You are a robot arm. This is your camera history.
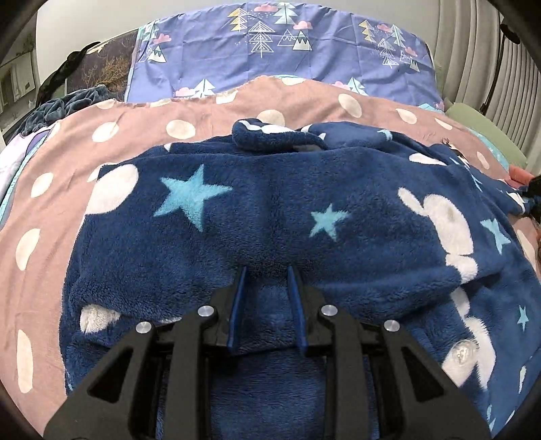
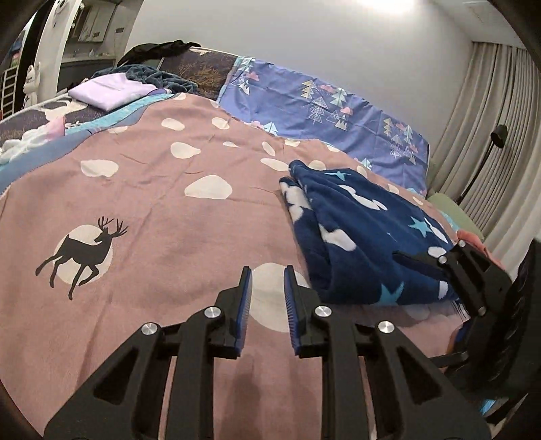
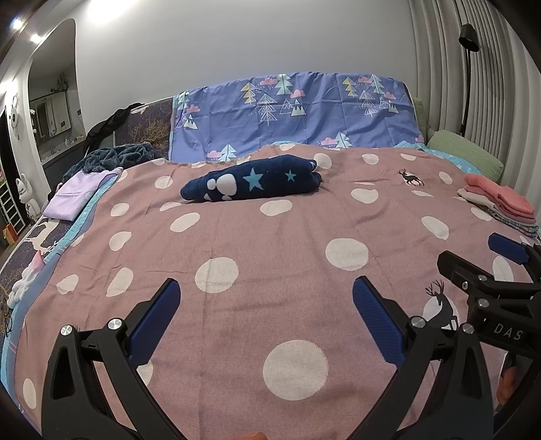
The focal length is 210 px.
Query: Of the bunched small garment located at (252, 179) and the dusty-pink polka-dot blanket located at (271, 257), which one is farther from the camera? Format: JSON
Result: {"estimate": "bunched small garment"}
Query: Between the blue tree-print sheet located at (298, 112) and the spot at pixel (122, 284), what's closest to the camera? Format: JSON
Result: {"estimate": "spot at pixel (122, 284)"}
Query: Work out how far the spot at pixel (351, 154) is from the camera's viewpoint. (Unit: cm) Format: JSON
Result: {"estimate_cm": 73.5}
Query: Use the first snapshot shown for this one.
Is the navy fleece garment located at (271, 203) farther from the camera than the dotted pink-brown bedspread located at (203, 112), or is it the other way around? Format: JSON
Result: {"estimate": "dotted pink-brown bedspread"}
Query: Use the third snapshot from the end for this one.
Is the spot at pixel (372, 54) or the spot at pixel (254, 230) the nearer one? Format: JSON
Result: {"estimate": "spot at pixel (254, 230)"}
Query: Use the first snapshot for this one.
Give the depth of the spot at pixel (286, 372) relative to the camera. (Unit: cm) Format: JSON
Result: {"estimate_cm": 7.6}
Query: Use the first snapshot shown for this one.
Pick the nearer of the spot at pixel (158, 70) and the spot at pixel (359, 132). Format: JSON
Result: {"estimate": "spot at pixel (359, 132)"}
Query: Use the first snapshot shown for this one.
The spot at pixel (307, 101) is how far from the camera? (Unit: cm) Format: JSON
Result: {"estimate_cm": 41.0}
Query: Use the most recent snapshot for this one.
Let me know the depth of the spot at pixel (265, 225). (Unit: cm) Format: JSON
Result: {"estimate_cm": 38.6}
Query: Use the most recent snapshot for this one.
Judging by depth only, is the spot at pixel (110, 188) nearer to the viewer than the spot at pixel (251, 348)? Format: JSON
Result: {"estimate": false}
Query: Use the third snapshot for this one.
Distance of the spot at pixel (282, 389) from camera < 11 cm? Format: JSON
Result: {"estimate": false}
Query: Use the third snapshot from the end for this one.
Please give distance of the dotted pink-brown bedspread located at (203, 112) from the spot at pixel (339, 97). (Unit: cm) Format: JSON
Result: {"estimate_cm": 32.9}
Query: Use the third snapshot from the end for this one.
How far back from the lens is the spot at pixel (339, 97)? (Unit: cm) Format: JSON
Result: {"estimate_cm": 40.1}
